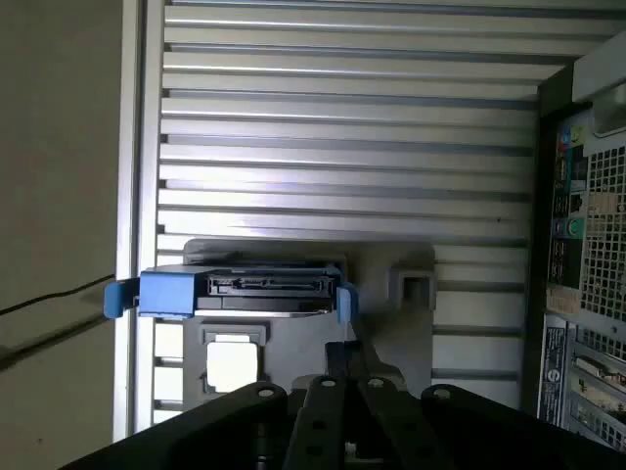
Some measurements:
The z-distance from the camera to the surface at (198, 220) is 0.34 meters.
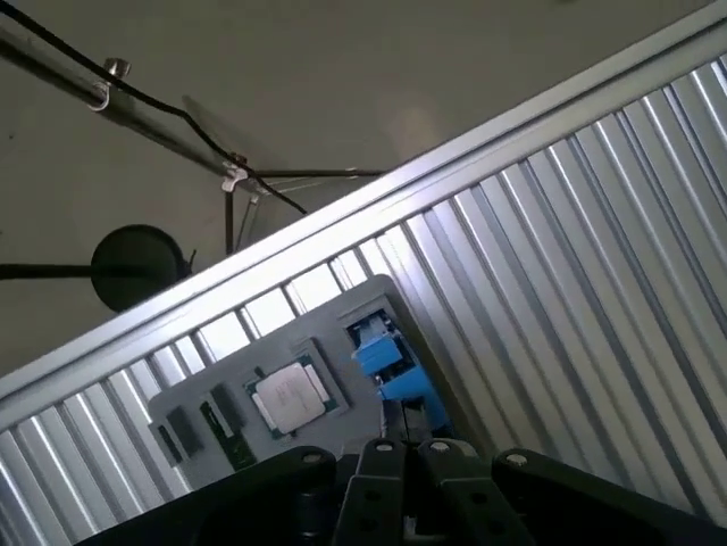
The z-distance from the camera to the surface at (128, 349) is 0.34 meters.
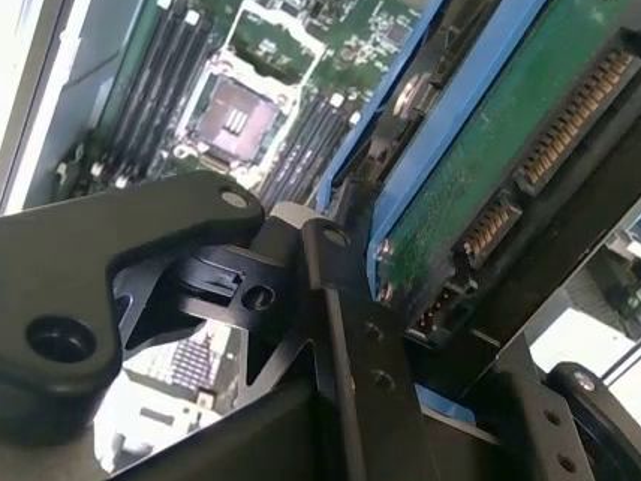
The z-distance from the camera to the surface at (536, 351) is 0.40 meters.
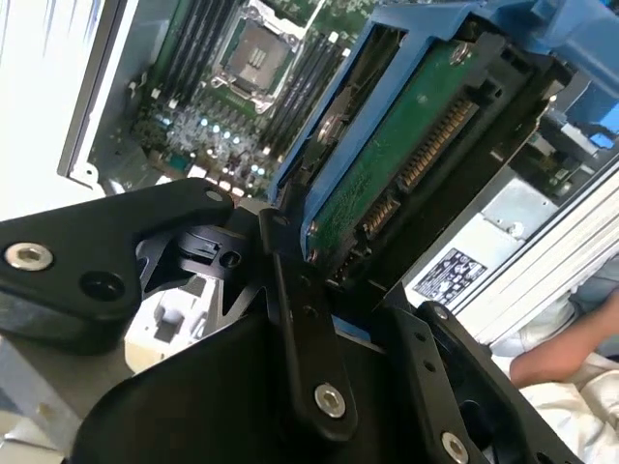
The z-distance from the camera to the surface at (398, 60) is 0.11 meters.
